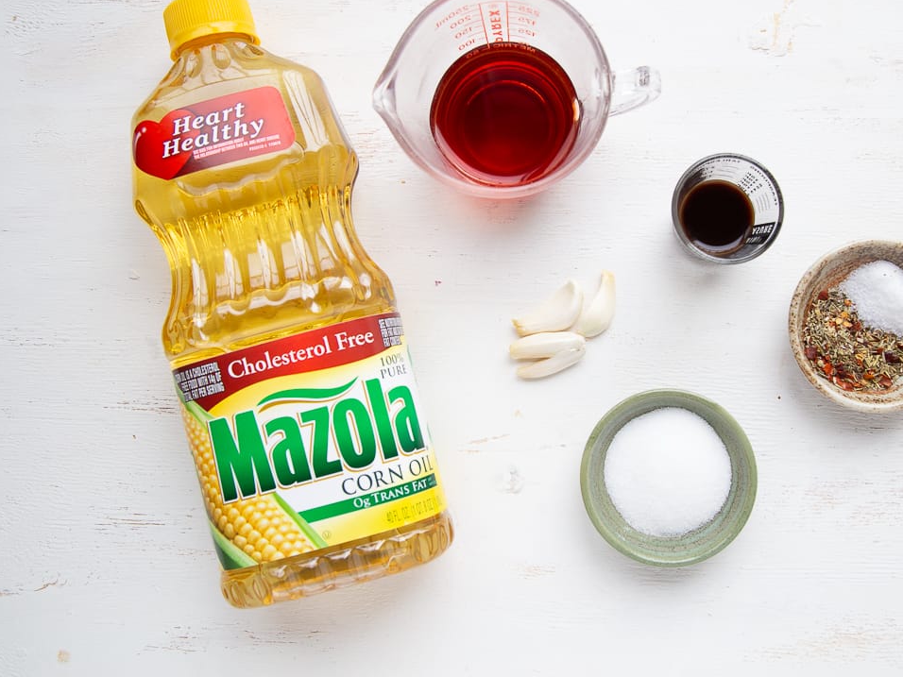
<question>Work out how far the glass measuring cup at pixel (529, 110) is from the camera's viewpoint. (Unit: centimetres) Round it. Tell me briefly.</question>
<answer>The distance between the lens and the glass measuring cup at pixel (529, 110) is 42 cm.</answer>
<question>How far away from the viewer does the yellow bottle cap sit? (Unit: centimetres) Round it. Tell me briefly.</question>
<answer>Measured from the camera, the yellow bottle cap is 39 cm away.</answer>
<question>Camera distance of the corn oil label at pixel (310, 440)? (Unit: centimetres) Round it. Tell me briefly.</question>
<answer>The depth of the corn oil label at pixel (310, 440) is 38 cm.</answer>
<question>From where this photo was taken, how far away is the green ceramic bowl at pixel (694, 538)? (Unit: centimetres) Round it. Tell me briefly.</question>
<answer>The camera sees the green ceramic bowl at pixel (694, 538) at a depth of 43 cm.</answer>
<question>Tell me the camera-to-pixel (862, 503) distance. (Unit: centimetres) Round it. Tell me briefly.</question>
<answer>Measured from the camera, pixel (862, 503) is 45 cm away.</answer>
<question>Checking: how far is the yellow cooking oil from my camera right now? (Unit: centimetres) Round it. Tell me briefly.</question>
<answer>The estimated depth of the yellow cooking oil from the camera is 40 cm.</answer>
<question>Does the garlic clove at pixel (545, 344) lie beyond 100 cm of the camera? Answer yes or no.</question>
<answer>No.</answer>
